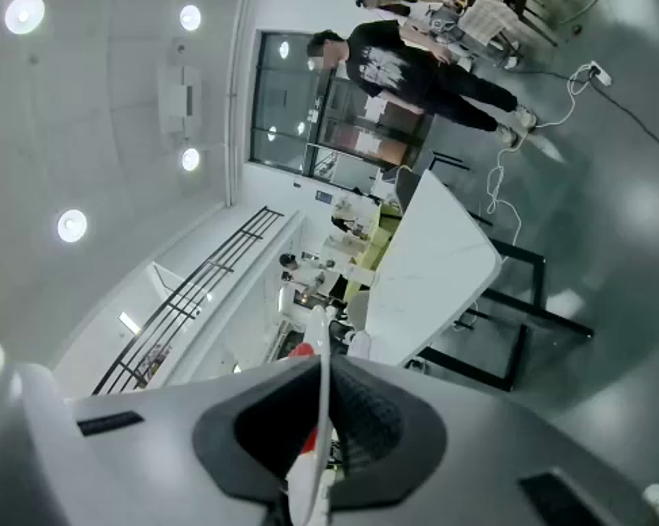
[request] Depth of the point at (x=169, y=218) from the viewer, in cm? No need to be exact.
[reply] approximately 440cm
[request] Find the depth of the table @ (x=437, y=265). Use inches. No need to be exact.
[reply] approximately 19in
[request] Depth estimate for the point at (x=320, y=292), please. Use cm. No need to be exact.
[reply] approximately 304cm
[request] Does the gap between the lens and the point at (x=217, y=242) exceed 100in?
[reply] yes
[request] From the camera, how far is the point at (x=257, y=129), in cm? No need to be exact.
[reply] approximately 497cm
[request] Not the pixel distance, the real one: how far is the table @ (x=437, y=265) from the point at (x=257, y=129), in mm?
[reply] approximately 6320mm
